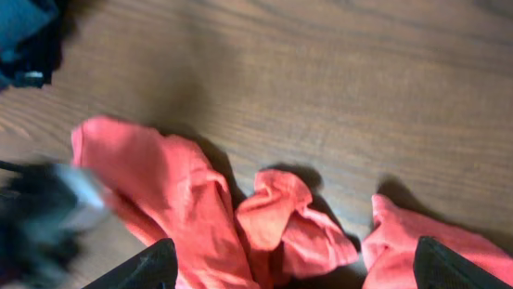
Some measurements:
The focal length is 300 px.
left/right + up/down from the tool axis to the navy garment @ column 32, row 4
Approximately 0.29m to the left and 0.08m up.
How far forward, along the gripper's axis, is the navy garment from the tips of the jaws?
Roughly 0.29m ahead of the tips.
